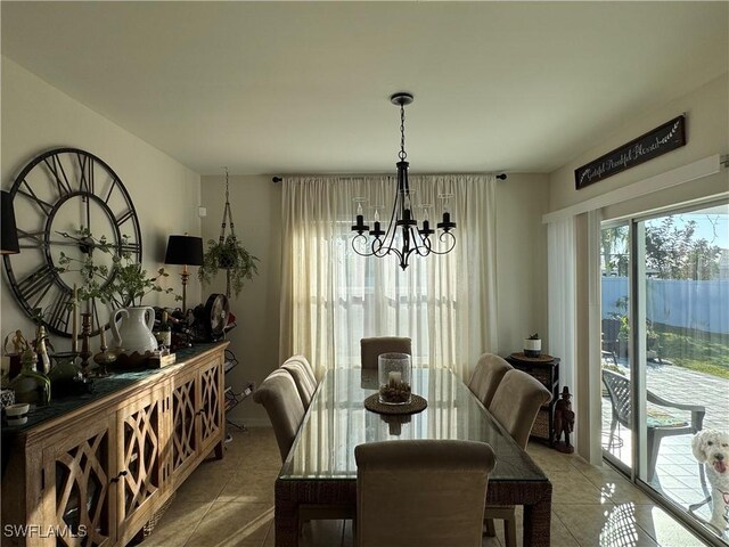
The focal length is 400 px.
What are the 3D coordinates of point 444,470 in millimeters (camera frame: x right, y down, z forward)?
(255, 624, 1276)

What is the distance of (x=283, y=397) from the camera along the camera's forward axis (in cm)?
206

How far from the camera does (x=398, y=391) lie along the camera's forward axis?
232cm

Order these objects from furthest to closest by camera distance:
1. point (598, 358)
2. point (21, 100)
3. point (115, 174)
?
point (598, 358) → point (115, 174) → point (21, 100)

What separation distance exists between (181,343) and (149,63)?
1975 millimetres

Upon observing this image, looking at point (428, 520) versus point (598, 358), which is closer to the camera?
point (428, 520)

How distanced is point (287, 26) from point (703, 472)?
3308 millimetres

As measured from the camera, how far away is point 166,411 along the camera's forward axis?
8.27 ft

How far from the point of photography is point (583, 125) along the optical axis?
2869 millimetres

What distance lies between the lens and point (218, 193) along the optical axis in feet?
13.9

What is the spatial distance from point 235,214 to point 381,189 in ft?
5.09

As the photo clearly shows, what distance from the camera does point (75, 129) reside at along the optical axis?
240cm

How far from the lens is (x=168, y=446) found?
252cm

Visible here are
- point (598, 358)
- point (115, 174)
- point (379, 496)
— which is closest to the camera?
point (379, 496)

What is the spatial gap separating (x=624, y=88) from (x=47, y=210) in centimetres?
327

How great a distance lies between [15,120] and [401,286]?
123 inches

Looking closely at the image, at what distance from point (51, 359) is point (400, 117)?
246 centimetres

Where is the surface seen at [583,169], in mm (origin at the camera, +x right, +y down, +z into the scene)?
(1884, -896, 3453)

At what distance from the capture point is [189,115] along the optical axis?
8.64 feet

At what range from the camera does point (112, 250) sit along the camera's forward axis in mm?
2705

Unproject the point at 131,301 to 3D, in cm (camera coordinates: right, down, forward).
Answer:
(-158, 19, 273)

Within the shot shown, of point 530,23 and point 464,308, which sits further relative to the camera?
point 464,308

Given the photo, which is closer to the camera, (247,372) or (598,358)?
(598,358)
